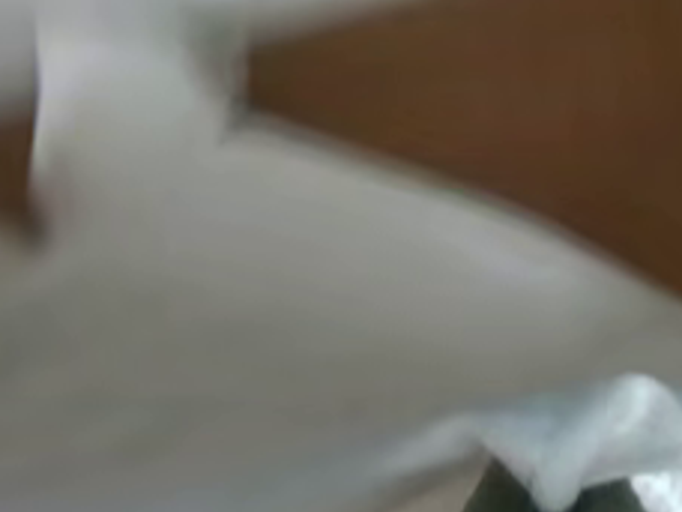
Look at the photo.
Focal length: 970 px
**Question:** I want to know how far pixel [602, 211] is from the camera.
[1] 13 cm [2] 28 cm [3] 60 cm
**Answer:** 3

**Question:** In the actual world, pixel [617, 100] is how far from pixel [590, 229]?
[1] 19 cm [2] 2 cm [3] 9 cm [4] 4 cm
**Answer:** 3

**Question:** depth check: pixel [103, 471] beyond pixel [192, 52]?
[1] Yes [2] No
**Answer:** 2

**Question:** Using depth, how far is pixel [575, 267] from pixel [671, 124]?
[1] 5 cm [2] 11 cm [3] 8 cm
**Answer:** 2

